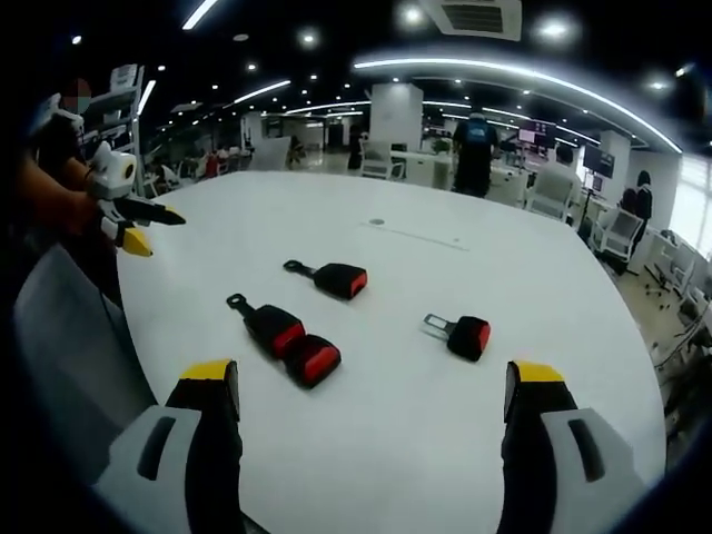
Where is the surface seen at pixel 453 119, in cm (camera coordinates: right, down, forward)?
(205.1, -330.6, 437.4)

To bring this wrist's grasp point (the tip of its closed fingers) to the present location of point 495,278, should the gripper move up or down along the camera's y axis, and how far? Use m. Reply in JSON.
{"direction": "up", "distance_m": 0.034}

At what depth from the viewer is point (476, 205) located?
2.904 ft

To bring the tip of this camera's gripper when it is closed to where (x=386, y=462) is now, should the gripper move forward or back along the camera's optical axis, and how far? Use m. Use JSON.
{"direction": "forward", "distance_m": 0.024}

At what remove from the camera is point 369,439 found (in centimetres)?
17.0

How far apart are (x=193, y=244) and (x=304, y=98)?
6.33m

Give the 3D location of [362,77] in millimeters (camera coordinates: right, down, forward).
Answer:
(-31, -4310, 4184)

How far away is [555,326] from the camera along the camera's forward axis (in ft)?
0.92

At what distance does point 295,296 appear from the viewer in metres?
0.35

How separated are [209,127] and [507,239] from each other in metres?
6.92

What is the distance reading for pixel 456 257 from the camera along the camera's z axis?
0.48m

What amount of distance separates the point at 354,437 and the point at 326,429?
0.03 meters

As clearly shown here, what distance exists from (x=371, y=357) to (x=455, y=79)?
5.56 m

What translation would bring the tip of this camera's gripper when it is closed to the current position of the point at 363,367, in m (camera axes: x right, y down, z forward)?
(-0.004, 0.053, 0.119)

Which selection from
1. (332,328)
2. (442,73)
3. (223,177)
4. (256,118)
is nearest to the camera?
(332,328)

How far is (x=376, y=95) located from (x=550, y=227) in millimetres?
5294

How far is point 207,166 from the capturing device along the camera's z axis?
4.18 metres

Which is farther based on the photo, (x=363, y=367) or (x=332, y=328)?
(x=332, y=328)

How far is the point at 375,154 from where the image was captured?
3078mm

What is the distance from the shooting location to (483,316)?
31.5cm

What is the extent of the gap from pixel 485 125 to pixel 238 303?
296.1cm

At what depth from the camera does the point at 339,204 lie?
2.610 ft

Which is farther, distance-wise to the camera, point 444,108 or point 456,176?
point 444,108

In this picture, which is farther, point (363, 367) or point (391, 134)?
point (391, 134)

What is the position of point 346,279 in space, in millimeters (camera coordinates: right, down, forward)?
(-25, 23, 346)

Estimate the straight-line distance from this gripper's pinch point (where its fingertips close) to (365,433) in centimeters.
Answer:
10.7

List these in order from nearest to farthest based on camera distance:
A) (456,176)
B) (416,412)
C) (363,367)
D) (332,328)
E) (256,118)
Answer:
(416,412) → (363,367) → (332,328) → (456,176) → (256,118)
